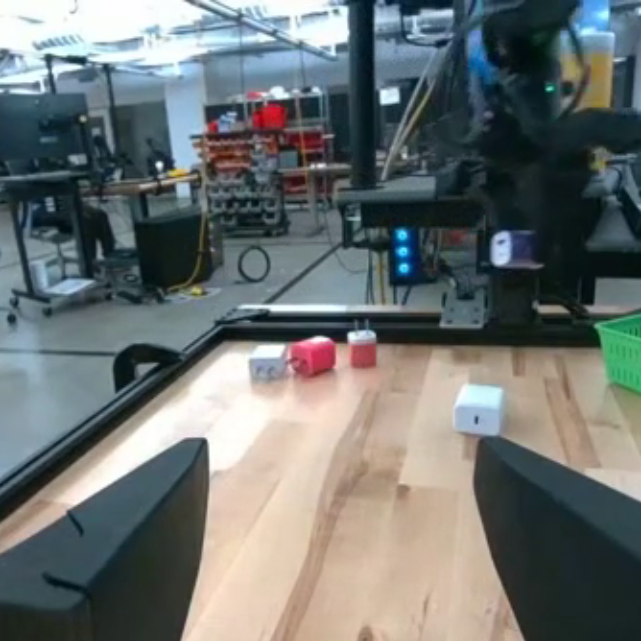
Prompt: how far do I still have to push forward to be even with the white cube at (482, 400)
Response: approximately 380 millimeters

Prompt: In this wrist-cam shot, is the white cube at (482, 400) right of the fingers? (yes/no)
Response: yes

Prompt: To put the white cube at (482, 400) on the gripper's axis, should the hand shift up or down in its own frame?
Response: down

